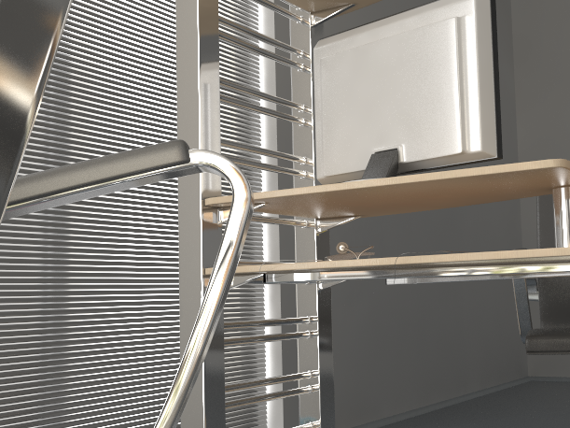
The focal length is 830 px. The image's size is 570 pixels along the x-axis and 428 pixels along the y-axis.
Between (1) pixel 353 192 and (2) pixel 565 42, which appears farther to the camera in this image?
(2) pixel 565 42

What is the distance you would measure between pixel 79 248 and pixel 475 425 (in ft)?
7.35

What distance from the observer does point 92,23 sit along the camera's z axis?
2.94 meters

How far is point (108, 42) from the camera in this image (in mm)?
2991

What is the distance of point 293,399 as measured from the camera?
360 centimetres

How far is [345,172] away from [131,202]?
1.28 m

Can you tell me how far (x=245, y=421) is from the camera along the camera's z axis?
3434 mm

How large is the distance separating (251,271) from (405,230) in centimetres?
287

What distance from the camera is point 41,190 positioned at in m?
0.68

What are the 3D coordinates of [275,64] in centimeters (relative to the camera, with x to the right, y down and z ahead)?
(-4, -66, 369)

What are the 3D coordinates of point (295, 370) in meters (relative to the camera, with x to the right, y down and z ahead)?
(0.05, 0.69, 3.63)

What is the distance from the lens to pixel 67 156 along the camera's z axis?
9.21ft

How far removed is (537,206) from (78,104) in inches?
63.2

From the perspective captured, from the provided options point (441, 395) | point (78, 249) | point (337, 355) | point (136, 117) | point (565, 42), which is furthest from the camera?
point (565, 42)

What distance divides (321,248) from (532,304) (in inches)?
164

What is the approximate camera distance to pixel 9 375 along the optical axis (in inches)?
101

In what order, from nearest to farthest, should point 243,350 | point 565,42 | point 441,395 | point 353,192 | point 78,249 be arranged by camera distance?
point 353,192
point 78,249
point 243,350
point 441,395
point 565,42

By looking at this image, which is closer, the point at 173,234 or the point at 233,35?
the point at 173,234

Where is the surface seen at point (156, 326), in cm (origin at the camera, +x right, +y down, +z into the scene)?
(-47, 41, 306)

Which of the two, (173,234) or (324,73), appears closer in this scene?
(324,73)

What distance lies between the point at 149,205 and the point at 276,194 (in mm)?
1387

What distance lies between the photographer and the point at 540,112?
20.1ft

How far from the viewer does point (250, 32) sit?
7.11ft
